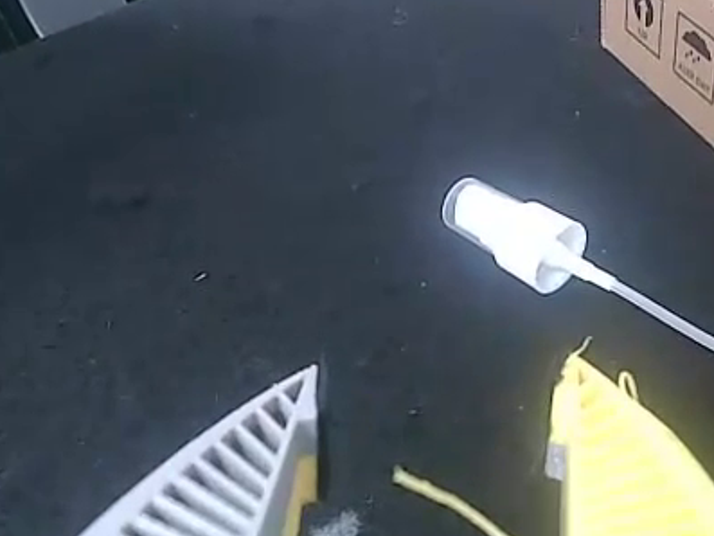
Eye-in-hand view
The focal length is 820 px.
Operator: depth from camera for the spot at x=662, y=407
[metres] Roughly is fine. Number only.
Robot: 0.23
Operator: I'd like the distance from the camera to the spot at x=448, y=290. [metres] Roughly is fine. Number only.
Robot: 0.28
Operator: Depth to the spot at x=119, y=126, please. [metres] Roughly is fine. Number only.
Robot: 0.38
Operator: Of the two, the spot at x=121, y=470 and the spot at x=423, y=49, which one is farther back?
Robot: spot at x=423, y=49
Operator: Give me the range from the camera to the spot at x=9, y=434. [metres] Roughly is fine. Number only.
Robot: 0.28
